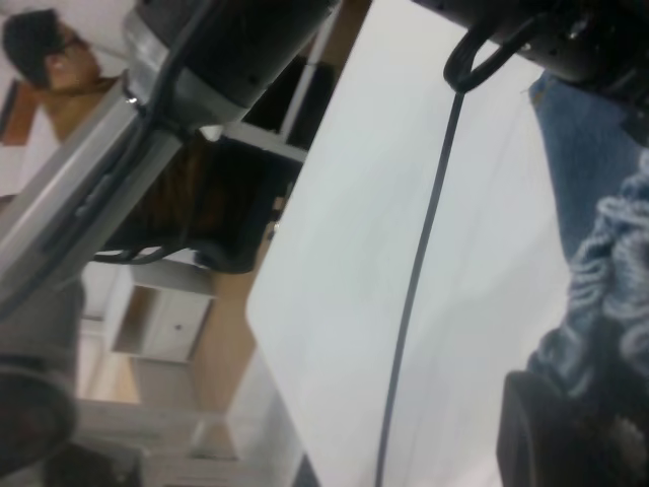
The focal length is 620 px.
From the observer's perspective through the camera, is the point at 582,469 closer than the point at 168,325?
Yes

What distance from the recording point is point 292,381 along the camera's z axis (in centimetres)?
65.1

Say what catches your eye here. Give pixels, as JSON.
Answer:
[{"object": "ruffled waistband", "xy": [607, 274]}]

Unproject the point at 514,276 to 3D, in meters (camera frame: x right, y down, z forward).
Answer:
(0.132, 0.018, 0.417)

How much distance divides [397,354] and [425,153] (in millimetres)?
175

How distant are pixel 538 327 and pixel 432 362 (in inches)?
3.96

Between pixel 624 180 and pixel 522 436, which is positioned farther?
pixel 624 180

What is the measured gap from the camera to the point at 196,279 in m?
3.189

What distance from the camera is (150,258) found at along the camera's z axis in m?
2.025

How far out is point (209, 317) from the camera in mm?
3179

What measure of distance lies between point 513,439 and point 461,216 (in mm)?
373

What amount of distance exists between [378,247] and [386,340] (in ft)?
0.298

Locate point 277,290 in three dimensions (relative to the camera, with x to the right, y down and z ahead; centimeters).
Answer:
(-5.0, 5.0, 73.7)

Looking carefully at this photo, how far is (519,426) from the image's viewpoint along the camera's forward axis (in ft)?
0.364

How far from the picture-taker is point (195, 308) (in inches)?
125.14

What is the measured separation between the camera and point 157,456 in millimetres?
1405

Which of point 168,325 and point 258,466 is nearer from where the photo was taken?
point 258,466

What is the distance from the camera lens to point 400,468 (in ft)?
1.552
